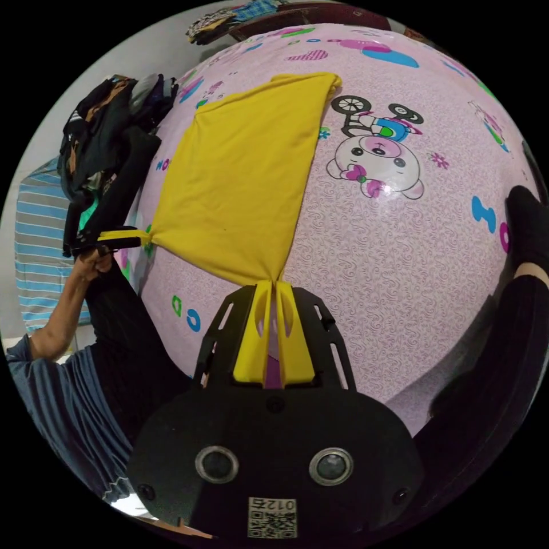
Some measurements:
What's the depth to pixel (264, 211) (mm)? No need to be exact.

166 mm.

Find the depth of pixel (132, 251). (Unit: mm) No need to be exact.

389 mm.

Estimate the true distance between pixel (294, 210) and pixel (387, 350). (Unit: mm) No need to be exact.

171 mm.

What's the depth of pixel (353, 299) in this frame (mm)? No need to be exact.

140 mm.

